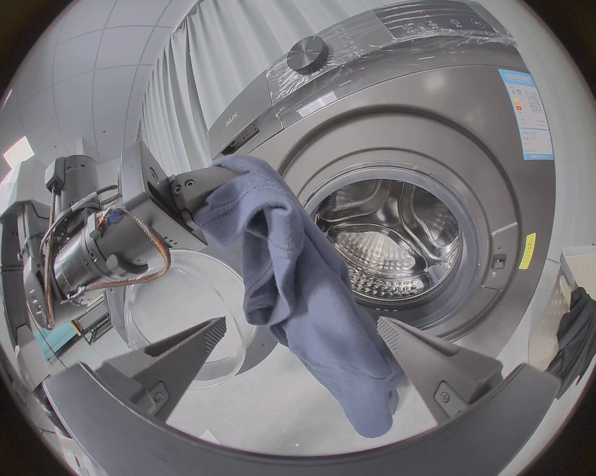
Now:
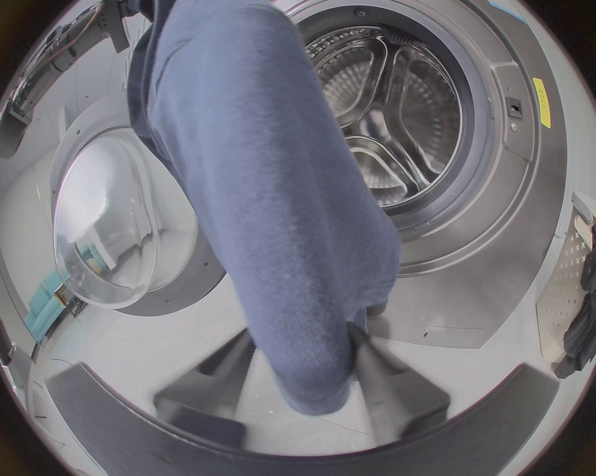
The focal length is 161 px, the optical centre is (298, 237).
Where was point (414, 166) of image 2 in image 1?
[421, 244]
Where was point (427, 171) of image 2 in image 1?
[432, 246]
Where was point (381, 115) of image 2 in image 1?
[395, 203]
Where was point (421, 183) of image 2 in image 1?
[426, 256]
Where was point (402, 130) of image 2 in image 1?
[412, 214]
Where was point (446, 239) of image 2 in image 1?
[436, 331]
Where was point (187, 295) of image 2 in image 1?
[246, 365]
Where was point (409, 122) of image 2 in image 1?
[418, 209]
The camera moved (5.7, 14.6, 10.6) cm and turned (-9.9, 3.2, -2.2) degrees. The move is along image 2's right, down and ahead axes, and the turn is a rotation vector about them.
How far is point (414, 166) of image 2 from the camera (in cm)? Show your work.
In image 1: (421, 244)
Lens distortion: too large to triangulate
Depth by eye ~ 35.1 cm
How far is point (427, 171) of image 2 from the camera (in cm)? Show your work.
In image 1: (432, 246)
Lens distortion: too large to triangulate
Depth by eye ~ 33.9 cm
